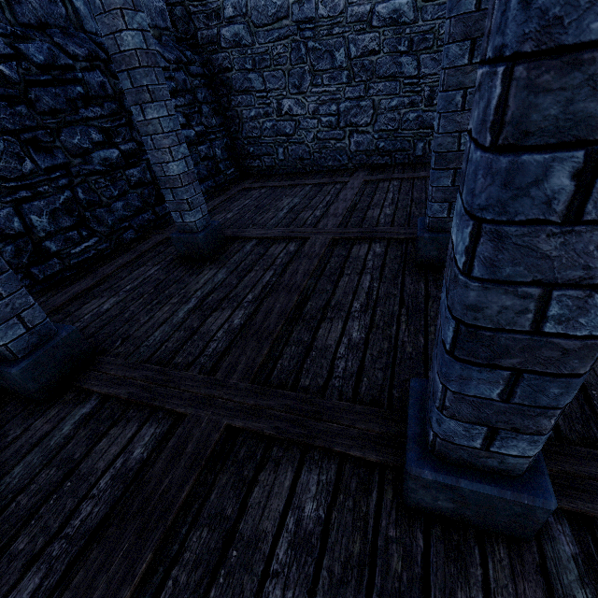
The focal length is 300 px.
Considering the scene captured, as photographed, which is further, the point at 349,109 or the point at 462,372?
the point at 349,109

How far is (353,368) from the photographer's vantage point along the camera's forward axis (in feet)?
7.47

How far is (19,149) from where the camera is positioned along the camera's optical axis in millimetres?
3854

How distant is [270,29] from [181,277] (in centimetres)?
636

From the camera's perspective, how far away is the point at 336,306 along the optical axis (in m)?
2.96

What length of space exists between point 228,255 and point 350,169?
15.9 ft

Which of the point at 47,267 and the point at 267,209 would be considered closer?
the point at 47,267

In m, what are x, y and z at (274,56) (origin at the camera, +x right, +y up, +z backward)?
(-0.57, 5.60, -6.91)

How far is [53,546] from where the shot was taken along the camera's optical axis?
1580 millimetres

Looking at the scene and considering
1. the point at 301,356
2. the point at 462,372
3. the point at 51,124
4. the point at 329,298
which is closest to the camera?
the point at 462,372

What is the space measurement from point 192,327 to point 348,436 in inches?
75.1

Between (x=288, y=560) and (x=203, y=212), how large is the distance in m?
3.94

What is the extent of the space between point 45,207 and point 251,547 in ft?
15.9

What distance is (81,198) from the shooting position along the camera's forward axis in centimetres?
455

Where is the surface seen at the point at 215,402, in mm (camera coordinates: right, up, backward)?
(-604, -746, -2160)

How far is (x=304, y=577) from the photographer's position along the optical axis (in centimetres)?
133

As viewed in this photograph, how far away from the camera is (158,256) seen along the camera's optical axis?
4.67m

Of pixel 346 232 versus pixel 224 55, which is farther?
pixel 224 55

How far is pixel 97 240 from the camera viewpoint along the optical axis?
4.80 m

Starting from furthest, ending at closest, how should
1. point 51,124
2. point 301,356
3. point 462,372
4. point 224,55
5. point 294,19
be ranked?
1. point 224,55
2. point 294,19
3. point 51,124
4. point 301,356
5. point 462,372

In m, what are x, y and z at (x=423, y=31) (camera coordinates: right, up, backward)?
(2.46, 5.27, -5.89)

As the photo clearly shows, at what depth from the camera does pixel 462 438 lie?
1158 millimetres

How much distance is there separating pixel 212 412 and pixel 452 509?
150 cm
